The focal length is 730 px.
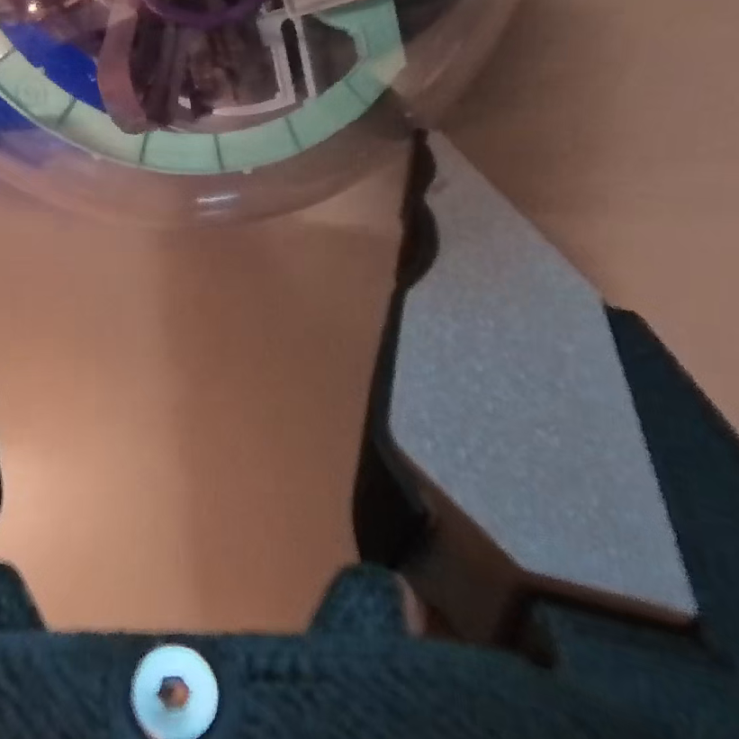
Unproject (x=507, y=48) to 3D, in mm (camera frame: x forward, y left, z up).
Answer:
(197, -37, 88)

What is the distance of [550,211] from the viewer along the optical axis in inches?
7.48

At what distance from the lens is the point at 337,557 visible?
8.11 inches

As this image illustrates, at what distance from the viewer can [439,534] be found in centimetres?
7.5

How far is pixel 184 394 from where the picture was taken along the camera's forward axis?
0.233 m

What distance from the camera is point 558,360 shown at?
9.0cm

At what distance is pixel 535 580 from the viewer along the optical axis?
0.236 feet

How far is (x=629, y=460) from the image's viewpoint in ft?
0.271

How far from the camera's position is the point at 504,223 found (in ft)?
0.355

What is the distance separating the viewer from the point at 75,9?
0.090 metres
